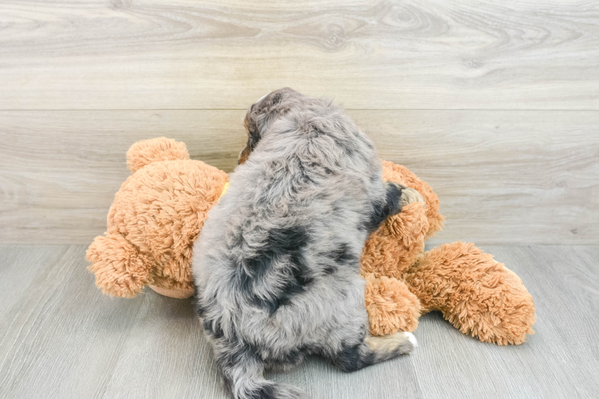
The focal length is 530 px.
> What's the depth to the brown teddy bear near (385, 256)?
~52.5 cm
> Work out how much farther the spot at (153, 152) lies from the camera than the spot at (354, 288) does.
~8.8 cm
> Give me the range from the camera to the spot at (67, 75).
~58.7 cm
